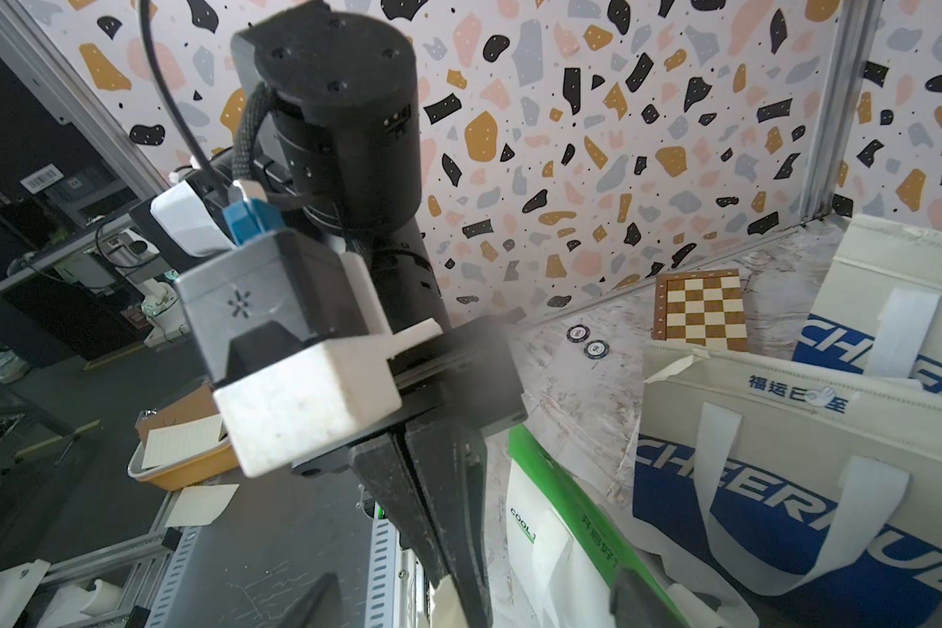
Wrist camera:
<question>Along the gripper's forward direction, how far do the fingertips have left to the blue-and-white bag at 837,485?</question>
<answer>5.6 inches.</answer>
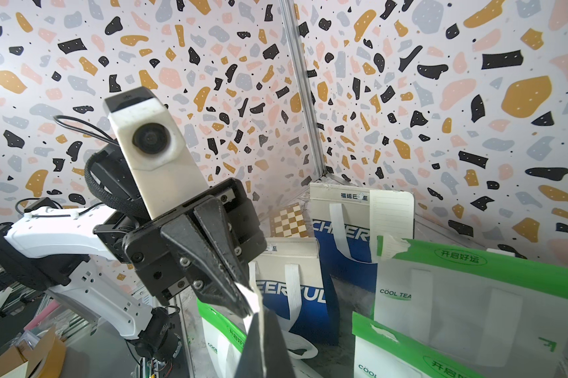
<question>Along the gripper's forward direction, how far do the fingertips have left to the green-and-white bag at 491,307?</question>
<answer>5.1 inches.</answer>
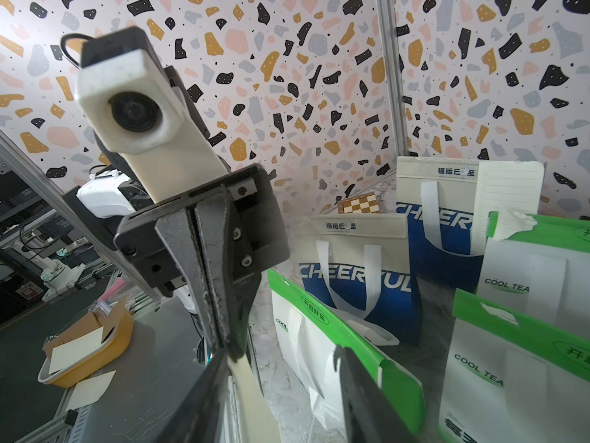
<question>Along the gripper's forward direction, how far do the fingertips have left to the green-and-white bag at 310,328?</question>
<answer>6.7 inches.</answer>
